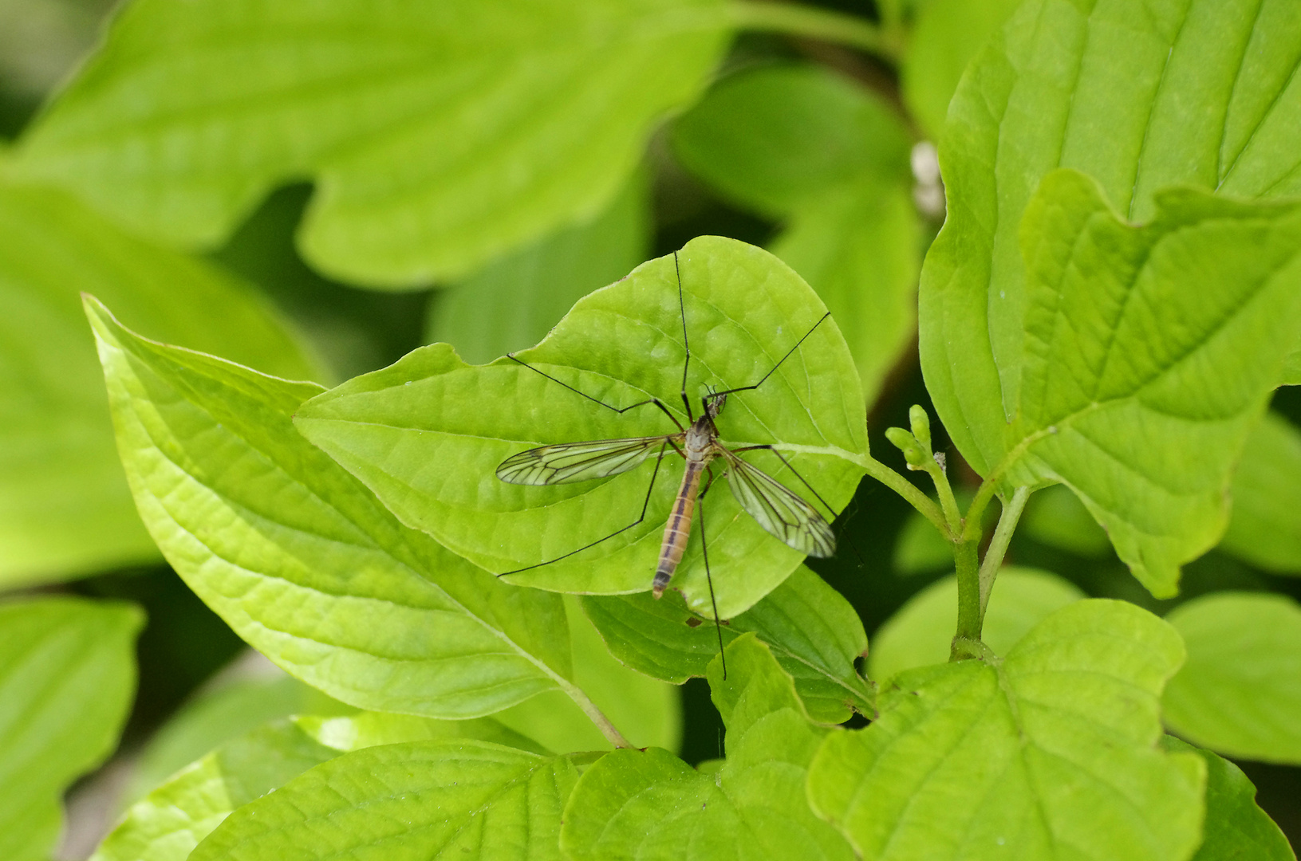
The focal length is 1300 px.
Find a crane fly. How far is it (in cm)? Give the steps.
Position in the image: (696, 475)
Endpoints: (505, 459), (829, 506)
Span in the image = √((829 − 505)² + (506 − 459)²) = 327 px
Actual span ≈ 3.7 cm
Distance from the camera = focal length × actual span / span in the image = 1300 × 3.7 / 327 = 14.7 cm
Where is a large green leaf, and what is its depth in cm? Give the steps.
Position in the image: (612, 362)
Endpoints: (346, 467), (857, 385)
Span in the image = √((857 − 346)² + (467 − 385)²) = 518 px
Actual span ≈ 5.7 cm
Distance from the camera = focal length × actual span / span in the image = 1300 × 5.7 / 518 = 14.3 cm
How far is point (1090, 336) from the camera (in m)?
0.13
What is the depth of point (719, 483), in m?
0.15
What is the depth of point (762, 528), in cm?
14.4
